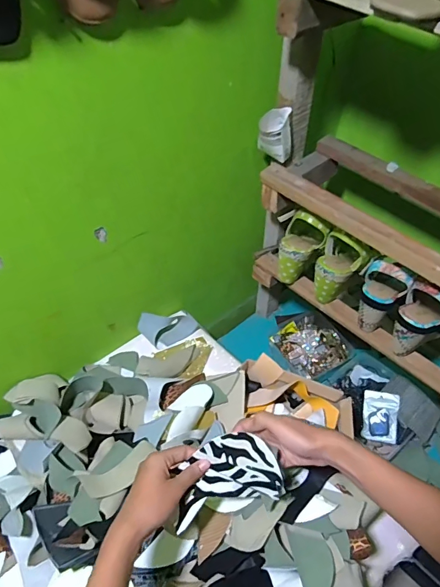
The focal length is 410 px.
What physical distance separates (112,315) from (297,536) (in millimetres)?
495

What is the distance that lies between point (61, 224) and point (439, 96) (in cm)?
73.0

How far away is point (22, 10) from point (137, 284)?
42.6cm

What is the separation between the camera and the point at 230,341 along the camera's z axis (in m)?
1.08

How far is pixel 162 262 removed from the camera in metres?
0.80

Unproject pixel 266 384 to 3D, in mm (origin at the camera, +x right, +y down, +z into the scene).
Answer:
(81, 158, 700)

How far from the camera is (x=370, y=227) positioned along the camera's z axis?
64.3 cm

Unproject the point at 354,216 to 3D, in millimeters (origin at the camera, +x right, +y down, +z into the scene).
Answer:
(217, -120, 661)

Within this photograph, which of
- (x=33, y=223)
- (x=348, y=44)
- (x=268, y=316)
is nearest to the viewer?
(x=33, y=223)

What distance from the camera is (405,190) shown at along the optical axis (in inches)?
29.11

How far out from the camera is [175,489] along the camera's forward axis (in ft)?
1.45

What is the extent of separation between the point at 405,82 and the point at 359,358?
0.59 m

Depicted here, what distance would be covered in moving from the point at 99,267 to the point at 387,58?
2.202 feet

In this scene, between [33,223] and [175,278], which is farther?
[175,278]

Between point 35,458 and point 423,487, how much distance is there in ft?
1.88

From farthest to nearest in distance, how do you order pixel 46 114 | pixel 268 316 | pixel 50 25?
pixel 268 316 > pixel 46 114 > pixel 50 25

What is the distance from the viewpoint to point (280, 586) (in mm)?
461

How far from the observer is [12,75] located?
0.48 metres

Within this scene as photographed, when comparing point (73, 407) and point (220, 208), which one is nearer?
point (73, 407)

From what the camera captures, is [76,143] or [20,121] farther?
[76,143]

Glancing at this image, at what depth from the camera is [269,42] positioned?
2.203 ft

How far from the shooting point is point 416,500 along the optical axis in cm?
37.9

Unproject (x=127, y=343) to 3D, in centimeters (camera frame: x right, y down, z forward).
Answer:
(-18.6, 10.5, 85.4)
